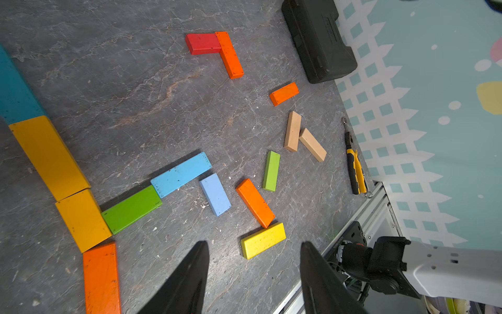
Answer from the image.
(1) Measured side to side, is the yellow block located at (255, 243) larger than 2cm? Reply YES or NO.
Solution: YES
